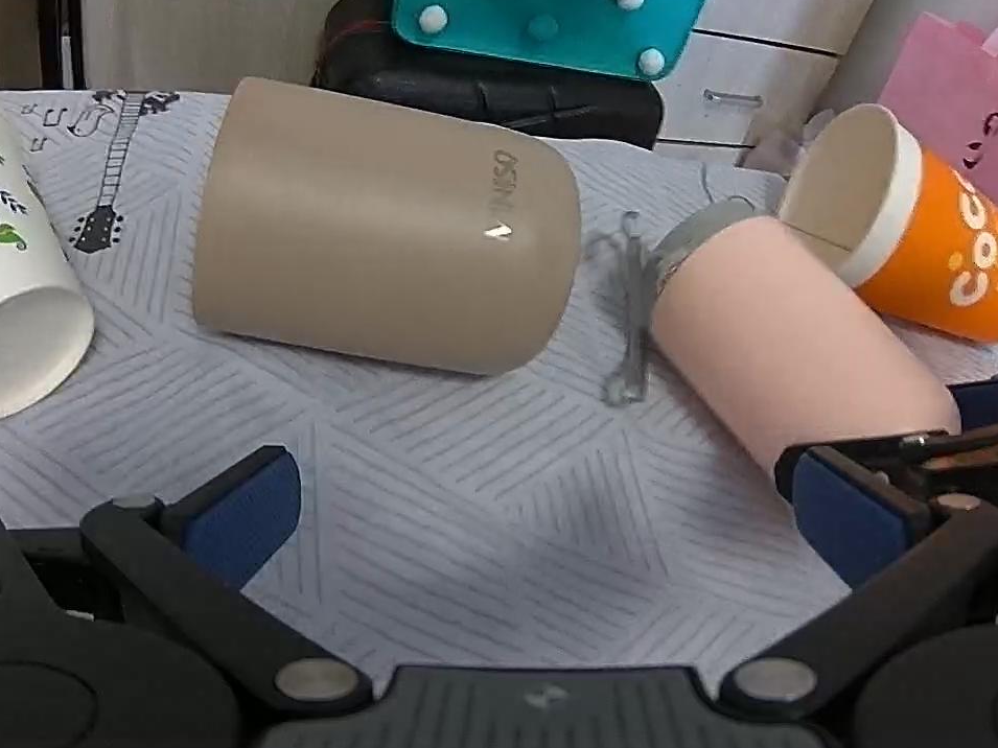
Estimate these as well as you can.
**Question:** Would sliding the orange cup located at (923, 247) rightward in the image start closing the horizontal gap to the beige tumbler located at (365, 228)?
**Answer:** no

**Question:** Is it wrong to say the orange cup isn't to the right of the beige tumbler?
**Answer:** yes

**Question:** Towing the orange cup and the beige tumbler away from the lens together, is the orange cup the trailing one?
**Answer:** no

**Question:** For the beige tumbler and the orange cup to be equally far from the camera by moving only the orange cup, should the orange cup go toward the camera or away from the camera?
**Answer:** toward the camera

